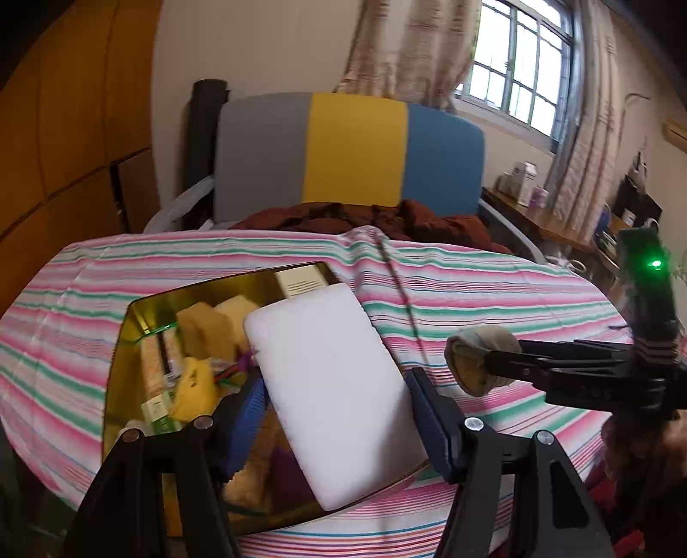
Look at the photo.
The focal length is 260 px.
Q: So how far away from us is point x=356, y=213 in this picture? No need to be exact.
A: 888 mm.
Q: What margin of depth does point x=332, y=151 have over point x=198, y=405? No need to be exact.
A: 689 mm.
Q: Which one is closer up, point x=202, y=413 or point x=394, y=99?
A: Point x=202, y=413.
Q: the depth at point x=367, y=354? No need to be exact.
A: 114 mm.
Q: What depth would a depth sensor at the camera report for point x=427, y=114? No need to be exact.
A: 817 mm.
